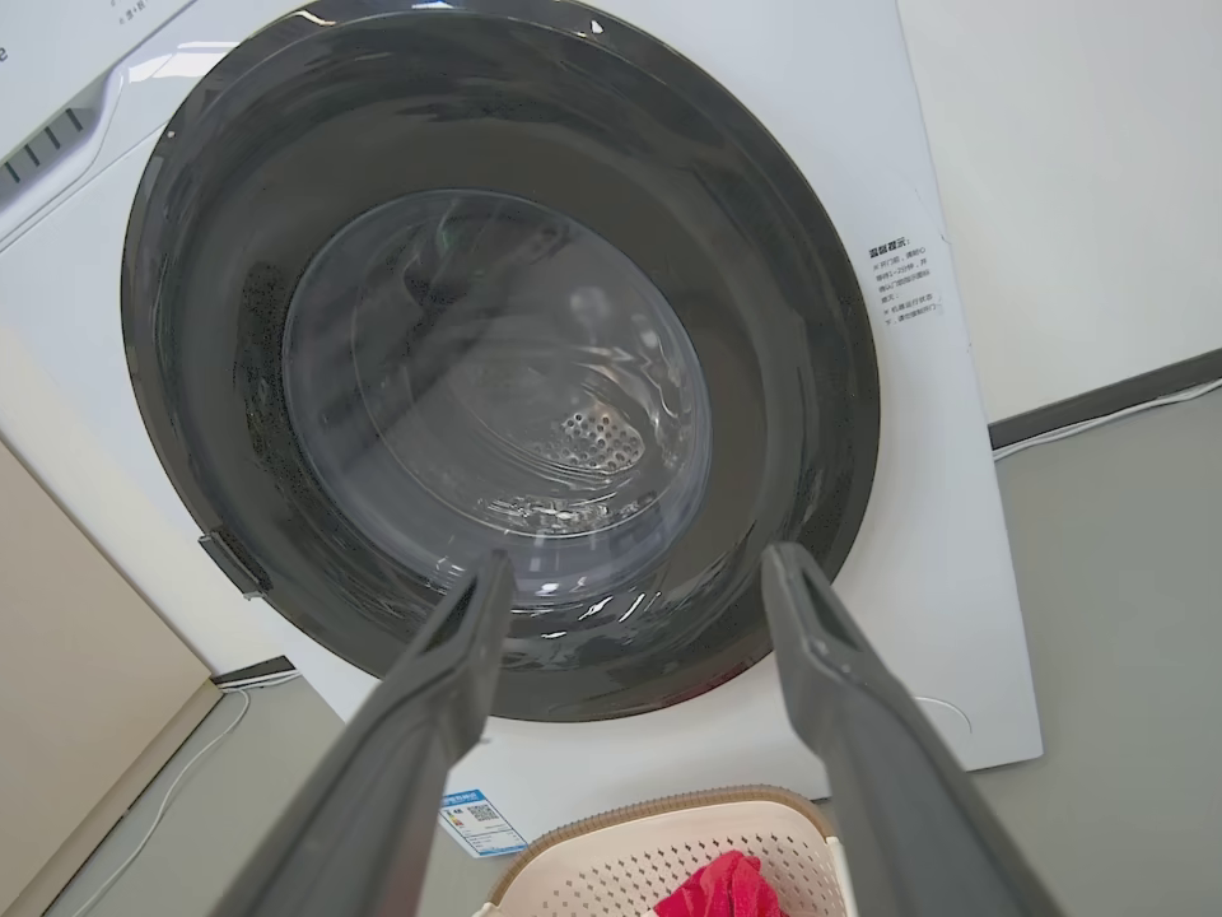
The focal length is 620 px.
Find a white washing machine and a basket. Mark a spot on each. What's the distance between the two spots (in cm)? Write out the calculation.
White washing machine: at (469, 271), depth ≈ 39.6 cm
Basket: at (605, 867), depth ≈ 52.1 cm
Offset across the image ≈ 47.2 cm
Depth offset = 52.1 - 39.6 = 12.5 cm
Total distance = √(offset across the image² + depth offset²) = √(47.2² + 12.5²) = 48.8 cm
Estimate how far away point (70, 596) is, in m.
1.039
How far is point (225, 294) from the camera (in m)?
0.380
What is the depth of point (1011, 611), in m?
0.443
